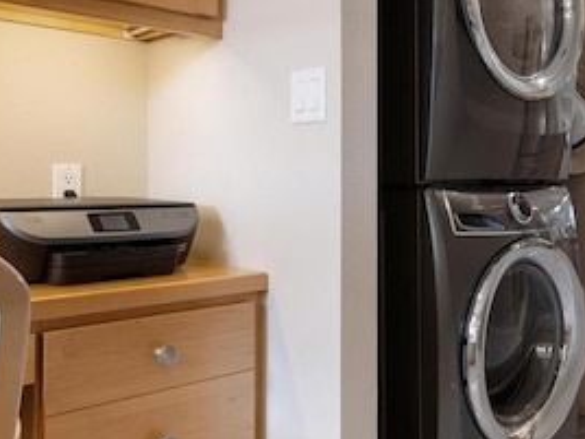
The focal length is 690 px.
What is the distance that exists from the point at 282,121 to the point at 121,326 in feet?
1.76

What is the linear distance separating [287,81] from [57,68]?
704 millimetres

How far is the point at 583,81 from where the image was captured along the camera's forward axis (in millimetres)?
2298

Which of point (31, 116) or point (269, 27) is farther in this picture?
point (31, 116)

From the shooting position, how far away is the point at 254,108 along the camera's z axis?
1629 mm

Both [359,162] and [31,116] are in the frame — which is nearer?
[359,162]

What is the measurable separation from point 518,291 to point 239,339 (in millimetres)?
835

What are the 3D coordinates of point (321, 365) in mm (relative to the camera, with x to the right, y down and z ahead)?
(68, 304, 1476)

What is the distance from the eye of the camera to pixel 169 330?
1.47m

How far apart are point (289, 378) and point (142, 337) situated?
334mm

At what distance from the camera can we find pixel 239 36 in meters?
1.68

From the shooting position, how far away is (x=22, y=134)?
6.10 feet

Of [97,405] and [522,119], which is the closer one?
[97,405]

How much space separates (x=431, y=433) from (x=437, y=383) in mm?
123

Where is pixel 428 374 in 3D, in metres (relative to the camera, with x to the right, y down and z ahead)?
(0.33, 0.37, 1.67)

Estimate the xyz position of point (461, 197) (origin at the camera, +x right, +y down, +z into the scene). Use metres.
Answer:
(0.43, -0.06, 1.71)

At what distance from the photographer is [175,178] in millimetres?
1942

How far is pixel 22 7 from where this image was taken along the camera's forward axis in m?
1.54

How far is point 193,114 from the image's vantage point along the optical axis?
1.86 metres

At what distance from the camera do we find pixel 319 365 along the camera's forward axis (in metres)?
1.48

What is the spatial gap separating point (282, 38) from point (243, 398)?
2.63ft
